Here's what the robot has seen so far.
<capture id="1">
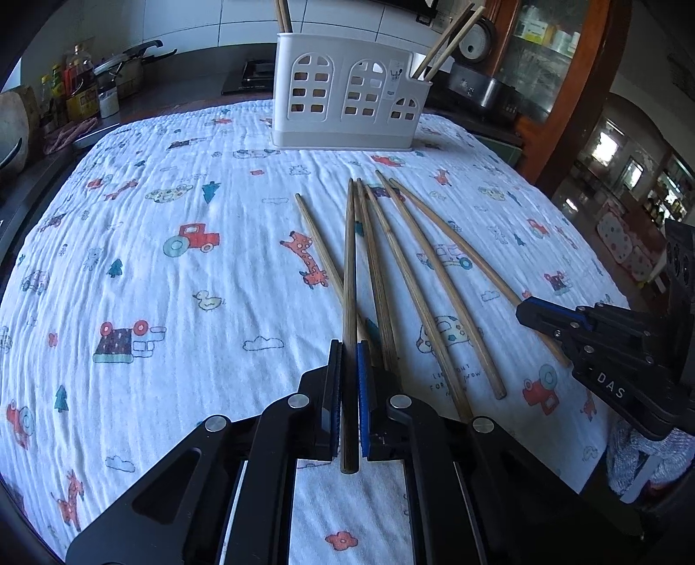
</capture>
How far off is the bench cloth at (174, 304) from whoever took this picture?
Approx. 13.8 cm
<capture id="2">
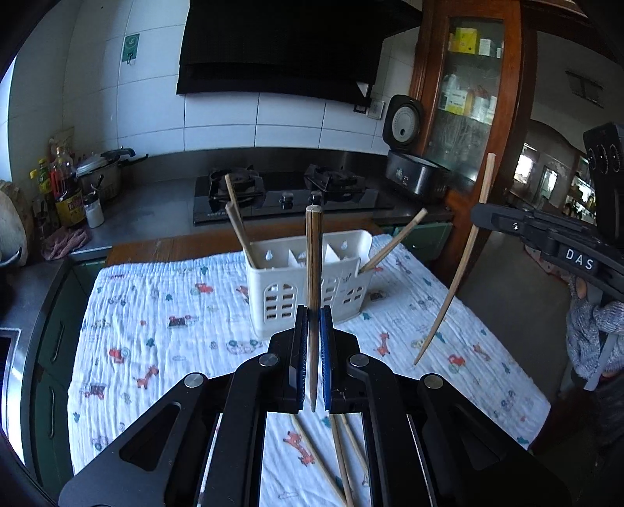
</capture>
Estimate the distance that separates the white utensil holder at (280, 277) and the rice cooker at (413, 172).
Approx. 92.0 cm
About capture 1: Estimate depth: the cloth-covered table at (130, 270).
Approx. 14.4 cm
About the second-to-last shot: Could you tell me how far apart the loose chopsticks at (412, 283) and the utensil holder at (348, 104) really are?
Approx. 22.1 cm
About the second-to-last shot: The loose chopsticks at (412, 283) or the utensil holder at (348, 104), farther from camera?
The utensil holder
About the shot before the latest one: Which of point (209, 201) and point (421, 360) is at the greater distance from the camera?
Point (209, 201)
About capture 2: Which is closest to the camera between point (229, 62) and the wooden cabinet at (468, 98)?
Point (229, 62)
